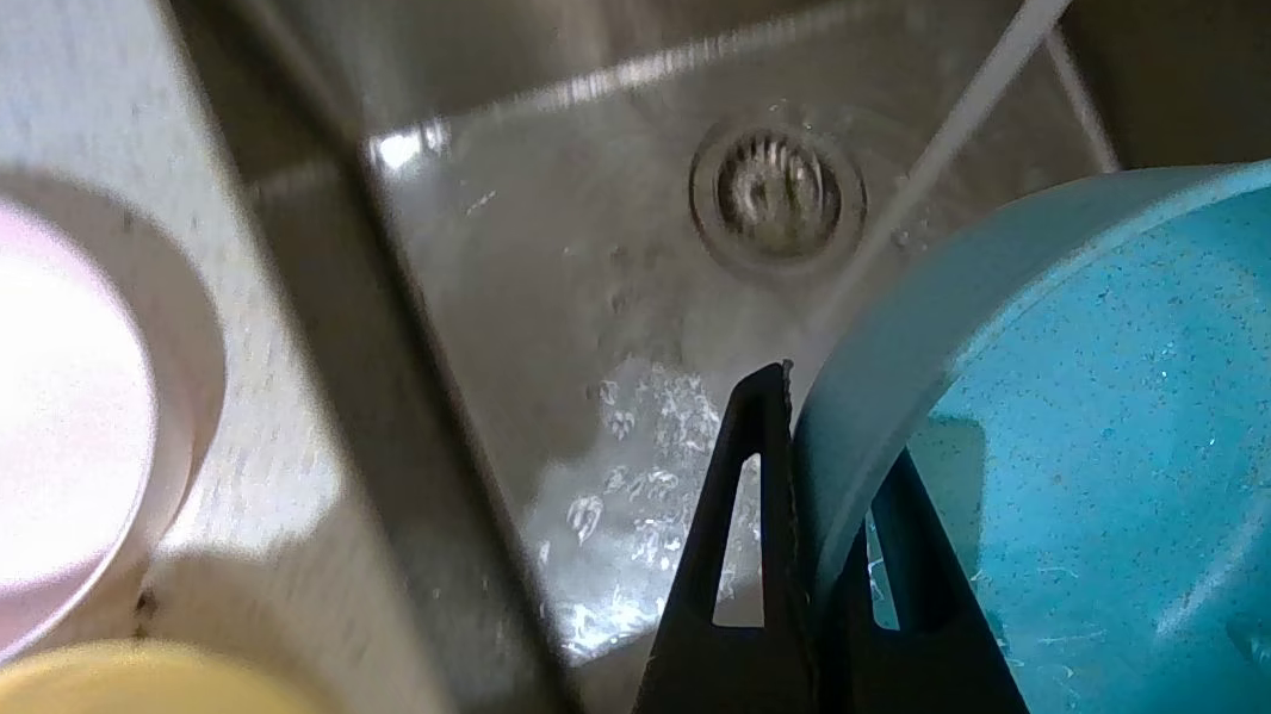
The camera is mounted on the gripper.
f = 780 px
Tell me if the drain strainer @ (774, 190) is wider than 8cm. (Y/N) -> Y.
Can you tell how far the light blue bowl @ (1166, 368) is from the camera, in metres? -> 0.144m.
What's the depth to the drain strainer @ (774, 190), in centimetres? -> 49.7cm.
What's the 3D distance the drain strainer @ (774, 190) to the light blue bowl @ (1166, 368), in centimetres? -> 38.5cm.
